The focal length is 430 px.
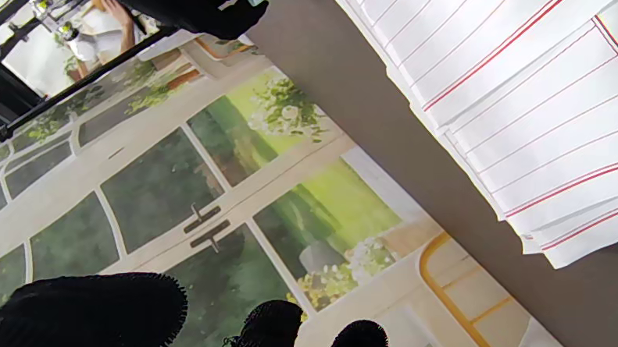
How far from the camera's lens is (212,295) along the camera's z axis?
1.932 feet

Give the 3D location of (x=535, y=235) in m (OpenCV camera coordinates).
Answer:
(0.148, 0.041, 0.281)

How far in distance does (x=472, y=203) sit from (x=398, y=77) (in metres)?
0.151

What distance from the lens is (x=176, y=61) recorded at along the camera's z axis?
1.048 m

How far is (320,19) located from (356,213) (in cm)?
27.2

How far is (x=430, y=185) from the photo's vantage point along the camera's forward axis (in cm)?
53.5

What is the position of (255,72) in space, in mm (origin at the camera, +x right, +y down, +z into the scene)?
(-115, -210, 940)

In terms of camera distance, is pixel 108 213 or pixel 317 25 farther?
pixel 108 213

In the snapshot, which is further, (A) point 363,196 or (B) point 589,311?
(A) point 363,196

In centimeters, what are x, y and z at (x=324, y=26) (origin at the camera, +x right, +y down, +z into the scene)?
(1.7, -16.5, 51.3)

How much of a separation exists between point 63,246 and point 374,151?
0.559 m

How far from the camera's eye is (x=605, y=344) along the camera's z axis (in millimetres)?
373

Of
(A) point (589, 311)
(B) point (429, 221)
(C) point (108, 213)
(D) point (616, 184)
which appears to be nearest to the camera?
(D) point (616, 184)

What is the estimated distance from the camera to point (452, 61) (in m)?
0.281

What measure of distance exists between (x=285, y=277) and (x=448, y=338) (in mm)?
224

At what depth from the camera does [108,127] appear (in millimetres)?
936

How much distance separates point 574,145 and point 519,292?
30.1 cm

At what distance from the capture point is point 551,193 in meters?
0.268

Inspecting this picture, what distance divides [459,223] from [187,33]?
2.852 ft

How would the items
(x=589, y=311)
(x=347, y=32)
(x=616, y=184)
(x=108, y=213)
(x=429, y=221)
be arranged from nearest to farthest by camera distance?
(x=616, y=184)
(x=589, y=311)
(x=347, y=32)
(x=429, y=221)
(x=108, y=213)

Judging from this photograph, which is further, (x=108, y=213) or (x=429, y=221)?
(x=108, y=213)

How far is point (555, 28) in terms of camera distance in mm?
221

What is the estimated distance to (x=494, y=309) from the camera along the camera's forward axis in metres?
0.508
